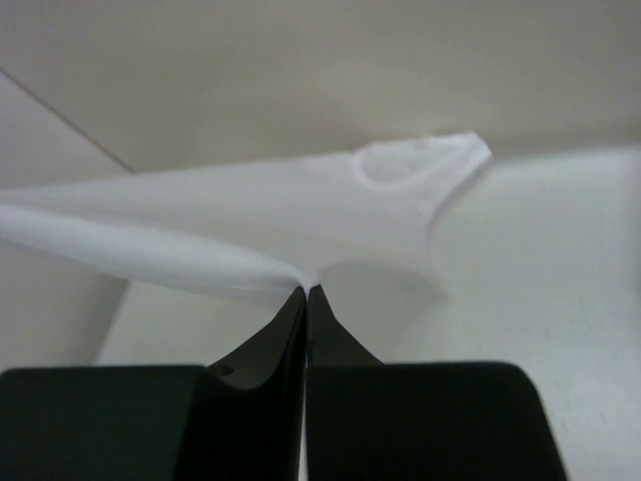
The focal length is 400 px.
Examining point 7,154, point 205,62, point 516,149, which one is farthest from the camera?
point 7,154

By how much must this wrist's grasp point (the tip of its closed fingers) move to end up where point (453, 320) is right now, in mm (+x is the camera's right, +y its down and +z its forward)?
(177, 81, 367)

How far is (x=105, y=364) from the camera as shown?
0.76 m

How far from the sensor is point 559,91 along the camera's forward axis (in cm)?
46.0

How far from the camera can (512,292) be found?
1.642ft

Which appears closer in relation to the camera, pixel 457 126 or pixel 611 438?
pixel 611 438

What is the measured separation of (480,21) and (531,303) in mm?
328

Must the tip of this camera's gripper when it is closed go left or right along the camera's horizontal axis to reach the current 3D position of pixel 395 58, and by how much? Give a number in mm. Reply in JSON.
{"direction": "right", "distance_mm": 91}

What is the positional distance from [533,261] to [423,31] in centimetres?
31.3

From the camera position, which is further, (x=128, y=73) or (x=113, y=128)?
(x=113, y=128)

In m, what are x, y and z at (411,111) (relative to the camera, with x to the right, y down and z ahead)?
(0.121, -0.180, 0.534)

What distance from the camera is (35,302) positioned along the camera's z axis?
722mm

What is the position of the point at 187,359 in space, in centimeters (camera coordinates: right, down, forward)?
(-23.1, 19.8, 67.4)

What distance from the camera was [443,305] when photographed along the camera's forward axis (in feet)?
1.74

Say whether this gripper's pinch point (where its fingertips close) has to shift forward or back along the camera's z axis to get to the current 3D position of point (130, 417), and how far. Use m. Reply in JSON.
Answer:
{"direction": "back", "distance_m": 0.118}

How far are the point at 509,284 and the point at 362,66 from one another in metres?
0.33

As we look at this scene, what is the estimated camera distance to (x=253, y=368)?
0.250 ft

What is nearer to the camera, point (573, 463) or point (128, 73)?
point (573, 463)

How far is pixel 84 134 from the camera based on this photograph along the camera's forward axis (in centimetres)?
75.4

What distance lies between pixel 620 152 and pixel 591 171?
0.04m

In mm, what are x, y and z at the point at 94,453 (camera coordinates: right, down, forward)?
(-17, 16, 30)

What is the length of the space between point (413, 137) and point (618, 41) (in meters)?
0.26

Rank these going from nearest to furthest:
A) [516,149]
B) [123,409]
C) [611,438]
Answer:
[123,409] < [611,438] < [516,149]

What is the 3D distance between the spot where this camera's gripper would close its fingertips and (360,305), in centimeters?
44.3

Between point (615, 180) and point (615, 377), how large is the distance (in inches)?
10.08

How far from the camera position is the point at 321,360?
81 mm

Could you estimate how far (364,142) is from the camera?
61.5 cm
